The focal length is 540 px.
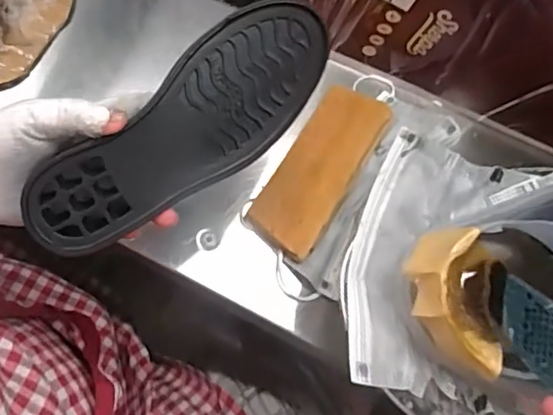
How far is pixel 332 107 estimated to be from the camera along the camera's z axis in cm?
45.6

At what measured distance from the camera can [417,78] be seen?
0.50m

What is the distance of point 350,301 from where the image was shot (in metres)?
0.38

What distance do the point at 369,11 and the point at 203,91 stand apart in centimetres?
17.4

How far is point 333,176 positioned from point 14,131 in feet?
0.83

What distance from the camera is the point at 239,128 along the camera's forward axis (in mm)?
325

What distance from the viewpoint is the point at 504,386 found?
391 millimetres

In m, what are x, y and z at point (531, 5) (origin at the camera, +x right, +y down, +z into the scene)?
(0.156, -0.129, 0.356)

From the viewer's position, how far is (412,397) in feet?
1.22

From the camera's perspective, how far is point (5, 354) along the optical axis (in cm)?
33.6

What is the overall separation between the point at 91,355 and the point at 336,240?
0.22 metres

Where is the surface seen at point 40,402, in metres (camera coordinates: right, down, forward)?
(-0.142, 0.115, 0.319)

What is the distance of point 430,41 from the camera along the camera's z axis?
42.2 centimetres

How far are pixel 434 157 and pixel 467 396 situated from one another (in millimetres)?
152

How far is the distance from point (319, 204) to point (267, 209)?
0.04 meters

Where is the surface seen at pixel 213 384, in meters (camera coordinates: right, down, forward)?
(-0.064, 0.162, 0.530)

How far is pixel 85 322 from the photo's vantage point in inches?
17.47
